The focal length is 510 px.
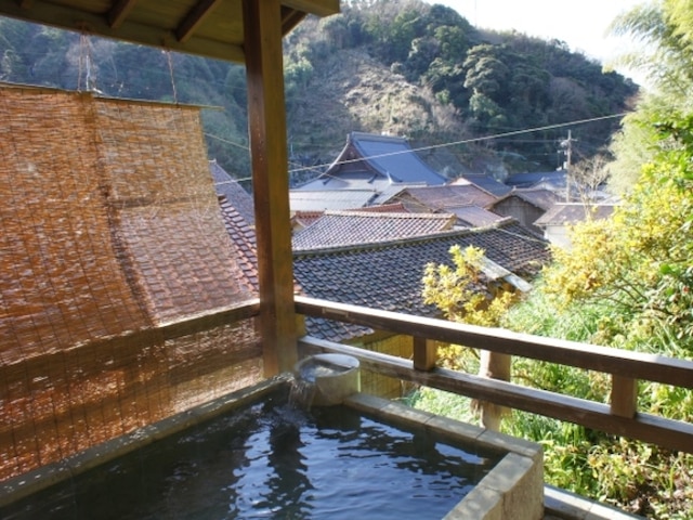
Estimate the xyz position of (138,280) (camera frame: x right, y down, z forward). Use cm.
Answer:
(-95, 9, 230)

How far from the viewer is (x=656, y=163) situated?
2.88m

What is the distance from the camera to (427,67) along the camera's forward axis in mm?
34594

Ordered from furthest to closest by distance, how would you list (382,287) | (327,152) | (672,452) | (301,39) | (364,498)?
(301,39) > (327,152) > (382,287) > (672,452) > (364,498)

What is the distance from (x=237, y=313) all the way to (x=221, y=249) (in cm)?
36

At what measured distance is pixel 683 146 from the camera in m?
2.37

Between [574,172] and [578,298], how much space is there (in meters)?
20.0

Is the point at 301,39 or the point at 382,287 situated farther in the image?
the point at 301,39

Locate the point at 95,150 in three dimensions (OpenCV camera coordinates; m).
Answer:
(-1.11, -0.49, 2.23)

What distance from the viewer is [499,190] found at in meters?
27.1

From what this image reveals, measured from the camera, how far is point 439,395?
12.4 feet

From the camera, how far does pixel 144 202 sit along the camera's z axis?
2.39m

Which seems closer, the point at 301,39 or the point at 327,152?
the point at 327,152

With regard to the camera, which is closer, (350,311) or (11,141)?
(11,141)

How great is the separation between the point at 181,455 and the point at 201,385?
492 millimetres

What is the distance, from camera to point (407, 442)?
6.79ft

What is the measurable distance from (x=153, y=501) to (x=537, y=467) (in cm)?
137

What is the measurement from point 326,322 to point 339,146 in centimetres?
2442

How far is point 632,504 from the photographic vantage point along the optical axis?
2195 millimetres

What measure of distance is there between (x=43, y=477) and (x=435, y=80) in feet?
113

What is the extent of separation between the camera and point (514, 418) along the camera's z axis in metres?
2.76

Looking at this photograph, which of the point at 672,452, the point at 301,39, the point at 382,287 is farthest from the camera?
the point at 301,39

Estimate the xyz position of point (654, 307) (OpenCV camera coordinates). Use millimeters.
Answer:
(1716, 262, 2818)
